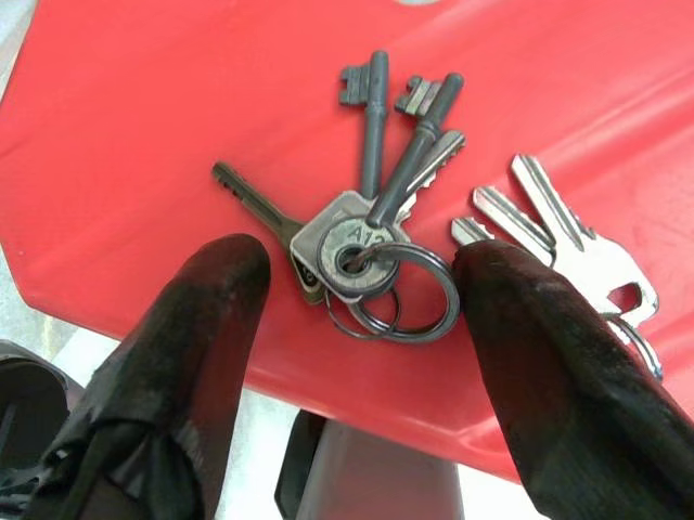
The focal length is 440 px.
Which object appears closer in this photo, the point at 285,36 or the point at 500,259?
the point at 500,259

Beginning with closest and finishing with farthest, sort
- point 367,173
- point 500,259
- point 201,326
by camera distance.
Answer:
point 201,326 → point 500,259 → point 367,173

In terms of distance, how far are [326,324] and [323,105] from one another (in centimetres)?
5.9

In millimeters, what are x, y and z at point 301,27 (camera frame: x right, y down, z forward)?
(-10, -62, 123)

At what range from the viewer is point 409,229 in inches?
4.51

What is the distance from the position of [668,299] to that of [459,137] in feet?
0.196

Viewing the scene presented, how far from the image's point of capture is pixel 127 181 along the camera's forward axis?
0.127 metres

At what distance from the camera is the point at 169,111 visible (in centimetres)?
12.8

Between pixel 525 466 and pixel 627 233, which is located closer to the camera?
pixel 525 466

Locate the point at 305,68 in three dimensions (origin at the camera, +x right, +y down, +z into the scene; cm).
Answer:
(-0.9, -5.0, 12.1)

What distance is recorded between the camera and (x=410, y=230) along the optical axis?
0.375ft

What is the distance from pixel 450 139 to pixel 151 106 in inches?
3.41

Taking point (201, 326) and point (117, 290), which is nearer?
point (201, 326)

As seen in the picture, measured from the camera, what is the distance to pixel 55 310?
0.125 m

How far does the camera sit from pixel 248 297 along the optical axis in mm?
84

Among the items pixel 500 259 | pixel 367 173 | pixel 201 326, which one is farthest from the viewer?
pixel 367 173

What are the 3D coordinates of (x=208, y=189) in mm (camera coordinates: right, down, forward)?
(-36, -17, 123)

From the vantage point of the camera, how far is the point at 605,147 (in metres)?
0.106

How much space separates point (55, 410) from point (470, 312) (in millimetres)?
351

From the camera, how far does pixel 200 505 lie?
0.197 ft

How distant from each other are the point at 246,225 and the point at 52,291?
60 millimetres

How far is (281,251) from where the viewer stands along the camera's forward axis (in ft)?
0.376

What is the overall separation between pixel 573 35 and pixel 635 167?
0.037 metres
